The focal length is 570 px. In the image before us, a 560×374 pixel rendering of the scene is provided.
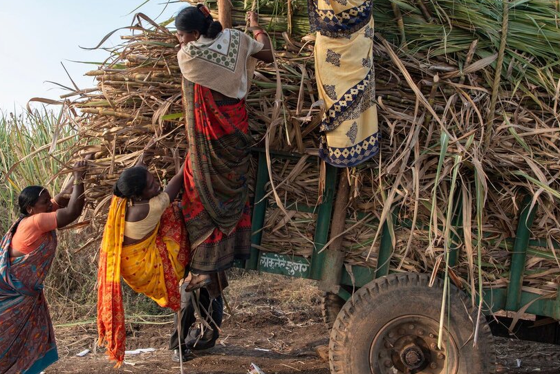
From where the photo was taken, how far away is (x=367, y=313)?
3.19 m

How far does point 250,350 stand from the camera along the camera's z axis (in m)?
4.91

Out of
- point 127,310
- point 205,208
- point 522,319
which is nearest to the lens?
point 205,208

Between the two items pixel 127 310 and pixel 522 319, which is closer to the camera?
pixel 522 319

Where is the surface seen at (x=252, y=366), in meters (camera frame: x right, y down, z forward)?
(-0.20, 1.29, 4.16)

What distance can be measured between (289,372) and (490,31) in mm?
2745

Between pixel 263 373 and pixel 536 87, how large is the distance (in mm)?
2644

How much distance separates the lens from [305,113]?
10.6ft

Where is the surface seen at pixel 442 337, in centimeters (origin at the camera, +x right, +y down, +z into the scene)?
(87, 81, 314)

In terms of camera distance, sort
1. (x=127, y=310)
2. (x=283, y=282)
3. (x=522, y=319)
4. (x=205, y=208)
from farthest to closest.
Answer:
(x=283, y=282) → (x=127, y=310) → (x=522, y=319) → (x=205, y=208)

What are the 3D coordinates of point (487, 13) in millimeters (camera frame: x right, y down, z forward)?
(1237, -1039, 3377)

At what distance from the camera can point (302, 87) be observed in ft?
10.6

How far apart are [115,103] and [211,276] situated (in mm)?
1172

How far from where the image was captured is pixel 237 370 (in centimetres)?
424

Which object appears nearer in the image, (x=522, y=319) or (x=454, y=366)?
(x=454, y=366)

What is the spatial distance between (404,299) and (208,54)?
1.72 meters

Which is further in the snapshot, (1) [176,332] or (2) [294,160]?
(1) [176,332]

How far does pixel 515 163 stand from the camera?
10.5ft

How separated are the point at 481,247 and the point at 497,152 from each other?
543mm

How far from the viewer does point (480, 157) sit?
10.4ft

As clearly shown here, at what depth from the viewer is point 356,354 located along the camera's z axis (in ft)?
10.5

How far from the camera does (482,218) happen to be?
127 inches

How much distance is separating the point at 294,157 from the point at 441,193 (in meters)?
0.85
